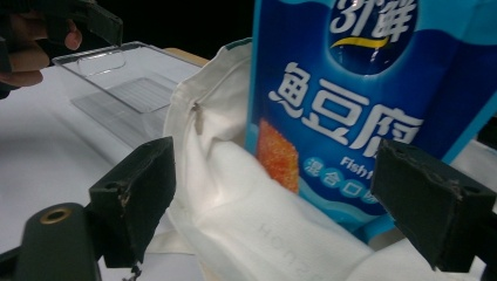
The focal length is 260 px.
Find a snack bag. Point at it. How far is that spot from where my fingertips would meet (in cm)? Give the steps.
Where the fingertips would meet: pixel (268, 155), depth ~ 11.2 cm
Snack bag: pixel (375, 68), depth ~ 16.0 cm
Ahead = object depth - fingertip depth = 16.0 - 11.2 = 4.8 cm
Right of the fingertips ~ 7.1 cm
Down from the fingertips ~ -5.2 cm
Distance = sqrt(ahead**2 + right**2 + down**2) = sqrt(4.8**2 + 7.1**2 + (-5.2)**2) = 10.0 cm
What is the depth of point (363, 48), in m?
0.163
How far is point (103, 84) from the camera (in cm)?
50.2
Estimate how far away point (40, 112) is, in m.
0.419
